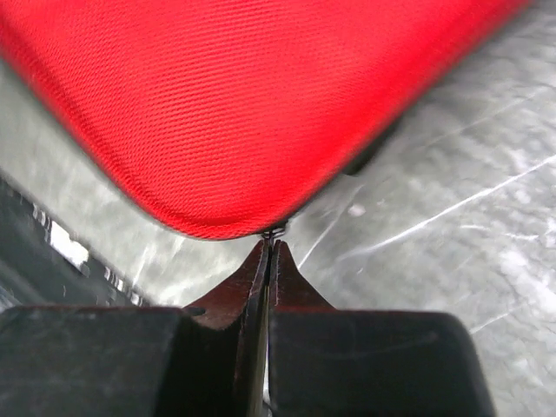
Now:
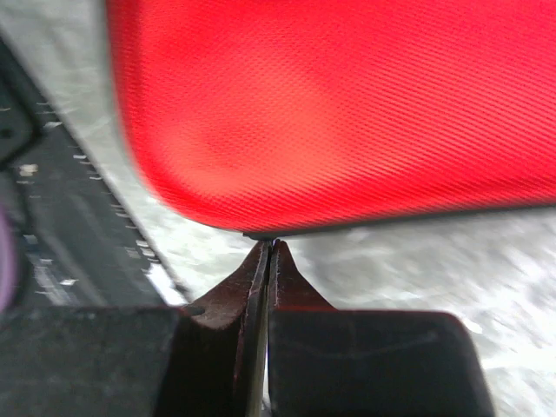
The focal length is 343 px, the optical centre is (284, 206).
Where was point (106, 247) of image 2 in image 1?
[3, 222]
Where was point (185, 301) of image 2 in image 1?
[87, 254]
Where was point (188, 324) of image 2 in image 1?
on the gripper
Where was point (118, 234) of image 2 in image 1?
[11, 208]
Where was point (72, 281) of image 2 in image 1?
out of view
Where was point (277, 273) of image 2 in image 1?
on the gripper
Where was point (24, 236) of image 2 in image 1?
out of view
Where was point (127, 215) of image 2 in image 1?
[14, 187]
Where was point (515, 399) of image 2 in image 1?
[416, 269]
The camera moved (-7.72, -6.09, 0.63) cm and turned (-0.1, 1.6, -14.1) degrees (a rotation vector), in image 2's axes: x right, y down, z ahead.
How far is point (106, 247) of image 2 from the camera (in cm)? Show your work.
In image 1: (3, 222)
Lens distortion: small
Without the rotation = (3, 222) rotated by (0.1, -1.6, 14.1) degrees = (-9, 150)
Shift in x = -9 - 106 = -115 px
Pixels from centre = -9 - 284 = -293 px
Depth = (focal length * move right - pixels from centre * move ahead) / shift = (343 * (-7.72) - (-293) * 0.63) / (-115) = (-2647.96 - (-184.59)) / (-115) = -2463.37 / (-115) = 21.4 cm
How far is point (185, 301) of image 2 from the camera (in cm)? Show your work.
In image 1: (87, 254)
Lens distortion: small
Without the rotation = (87, 254) rotated by (0.1, -1.6, 14.1) degrees = (68, 203)
Shift in x = 68 - 185 = -117 px
Pixels from centre = 68 - 284 = -216 px
Depth = (focal length * move right - pixels from centre * move ahead) / shift = (343 * (-7.72) - (-216) * 0.63) / (-117) = (-2647.96 - (-136.08)) / (-117) = -2511.88 / (-117) = 21.5 cm
